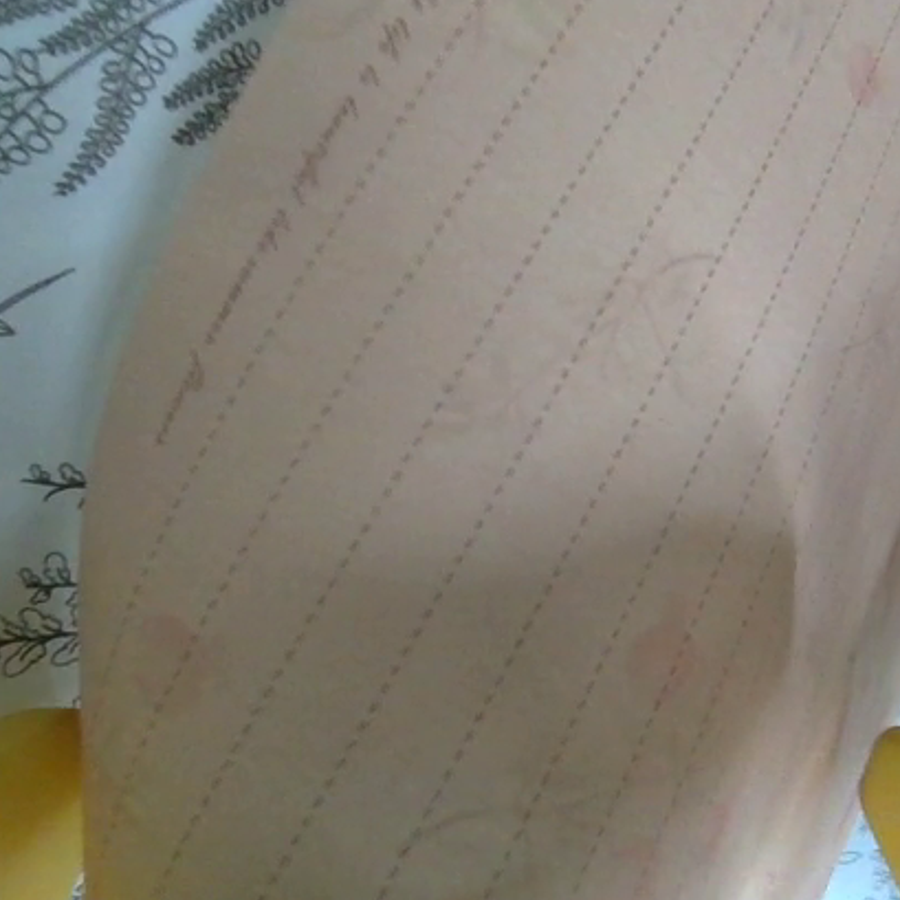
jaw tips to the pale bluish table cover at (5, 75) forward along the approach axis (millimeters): 12
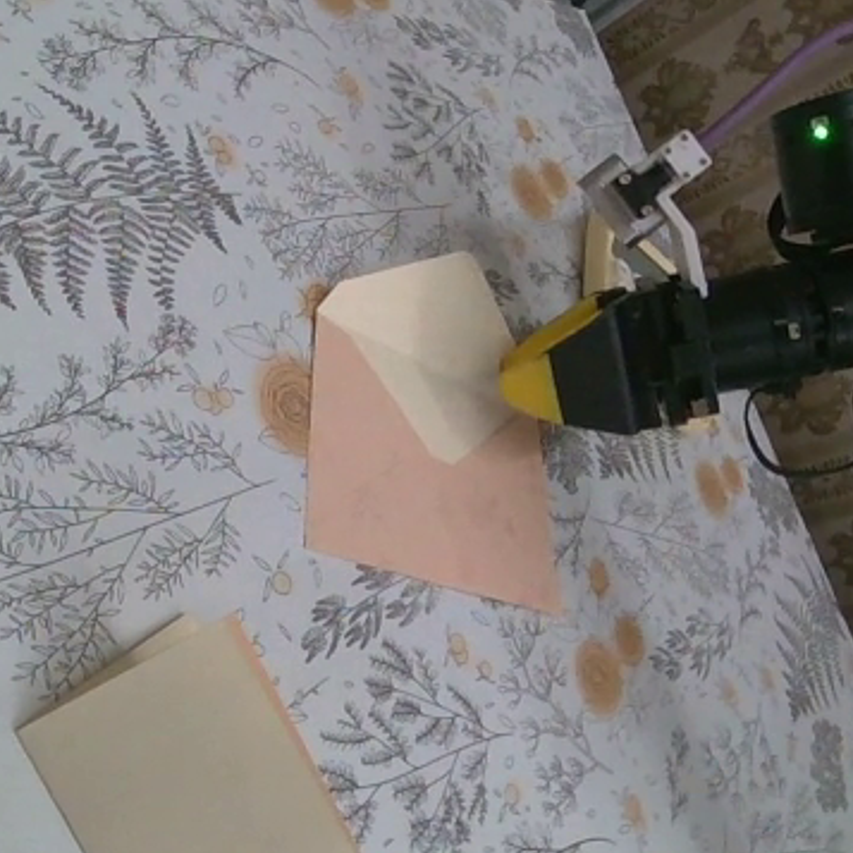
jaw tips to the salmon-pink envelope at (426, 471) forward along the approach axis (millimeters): 316
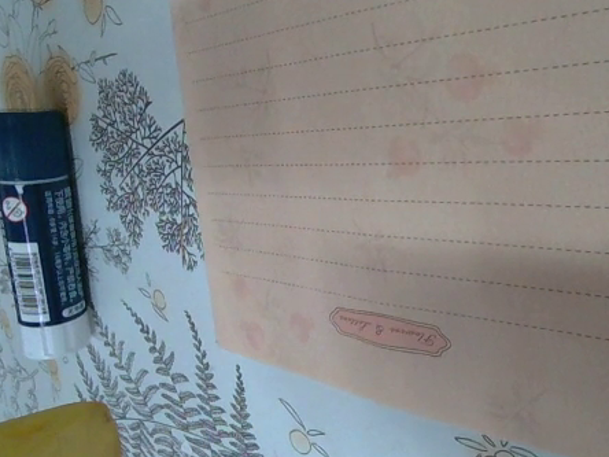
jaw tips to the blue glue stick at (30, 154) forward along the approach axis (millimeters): 117
